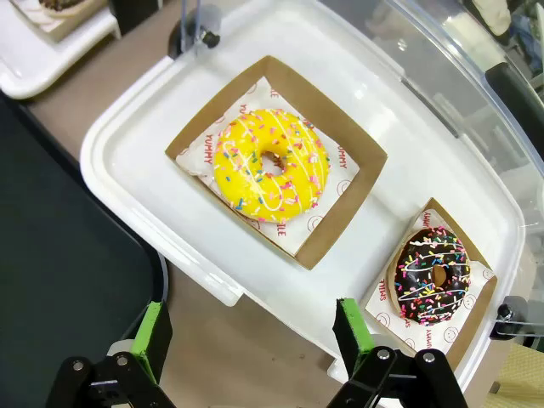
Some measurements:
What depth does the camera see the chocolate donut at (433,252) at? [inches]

9.7 in

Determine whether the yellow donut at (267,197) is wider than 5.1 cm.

Yep

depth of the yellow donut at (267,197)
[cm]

22.5 cm

